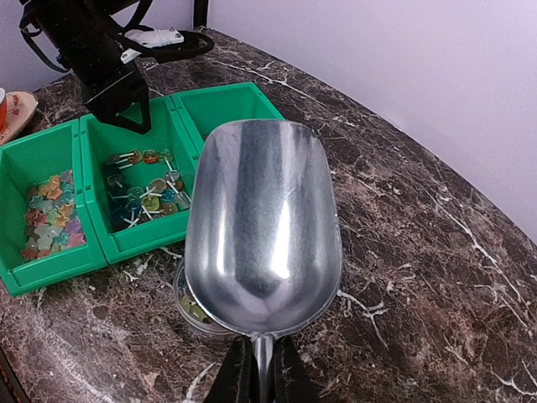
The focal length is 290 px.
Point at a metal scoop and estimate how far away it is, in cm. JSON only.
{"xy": [263, 251], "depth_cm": 10.9}
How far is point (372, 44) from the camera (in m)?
0.48
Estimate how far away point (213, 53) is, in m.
0.59
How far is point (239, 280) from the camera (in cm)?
10.3
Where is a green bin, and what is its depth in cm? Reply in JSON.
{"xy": [39, 155], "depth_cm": 28.8}
